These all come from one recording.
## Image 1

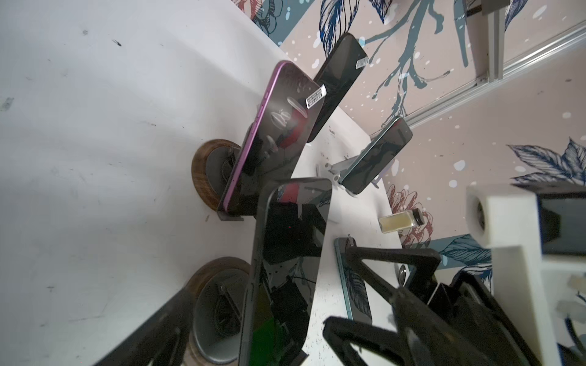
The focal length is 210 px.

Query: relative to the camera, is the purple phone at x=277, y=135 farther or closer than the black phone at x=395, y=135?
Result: closer
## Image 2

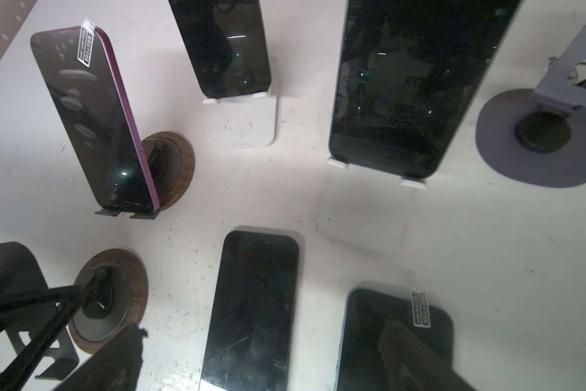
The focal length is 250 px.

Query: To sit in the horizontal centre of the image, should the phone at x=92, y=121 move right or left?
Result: right
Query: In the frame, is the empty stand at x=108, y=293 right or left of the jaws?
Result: left
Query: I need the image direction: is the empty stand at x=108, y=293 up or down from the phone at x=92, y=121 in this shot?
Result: down
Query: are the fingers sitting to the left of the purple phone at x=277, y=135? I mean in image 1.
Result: no
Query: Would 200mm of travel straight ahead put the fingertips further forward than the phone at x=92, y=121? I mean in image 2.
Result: yes
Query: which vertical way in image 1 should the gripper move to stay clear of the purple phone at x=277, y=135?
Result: down
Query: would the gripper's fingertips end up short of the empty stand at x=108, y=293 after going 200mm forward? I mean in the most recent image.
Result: no
